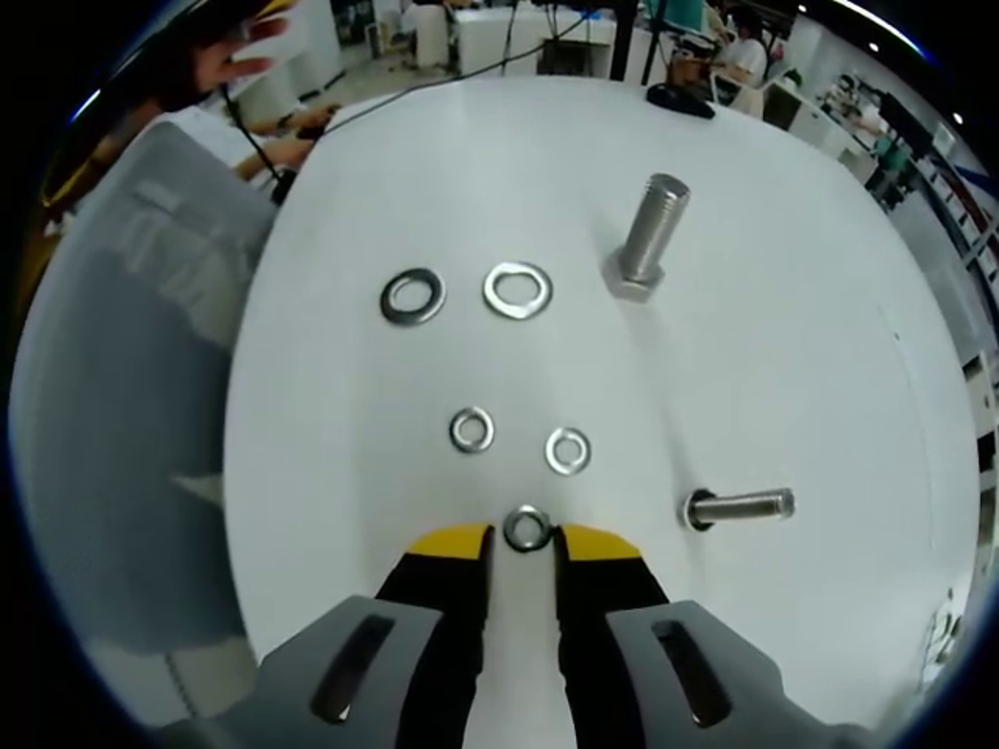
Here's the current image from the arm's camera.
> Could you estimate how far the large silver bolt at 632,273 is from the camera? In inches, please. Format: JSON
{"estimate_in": 5.9}
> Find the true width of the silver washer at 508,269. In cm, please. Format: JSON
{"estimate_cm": 3.5}
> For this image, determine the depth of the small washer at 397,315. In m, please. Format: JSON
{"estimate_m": 0.157}
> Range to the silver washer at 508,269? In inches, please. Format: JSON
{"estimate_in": 6.6}
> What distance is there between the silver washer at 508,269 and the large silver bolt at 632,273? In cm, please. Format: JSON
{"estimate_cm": 6.4}
